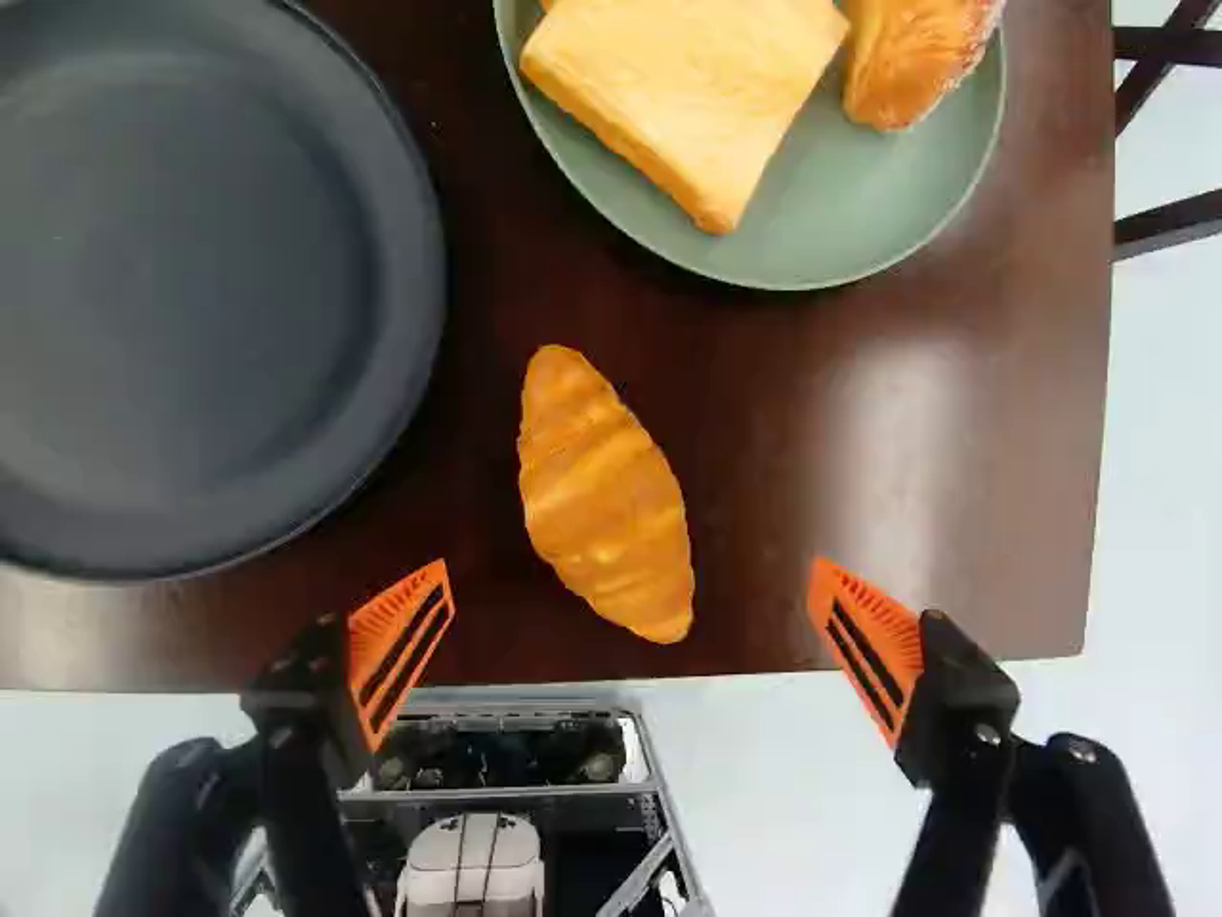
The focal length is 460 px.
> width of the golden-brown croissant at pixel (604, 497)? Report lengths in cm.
6.7 centimeters
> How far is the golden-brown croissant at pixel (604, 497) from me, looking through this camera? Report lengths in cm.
18.0 centimeters
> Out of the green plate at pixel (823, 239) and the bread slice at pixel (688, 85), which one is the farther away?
The green plate
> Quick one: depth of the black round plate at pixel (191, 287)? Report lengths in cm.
18.7 centimeters
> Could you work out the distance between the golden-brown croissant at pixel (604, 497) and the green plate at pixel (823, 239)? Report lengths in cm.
17.4 centimeters
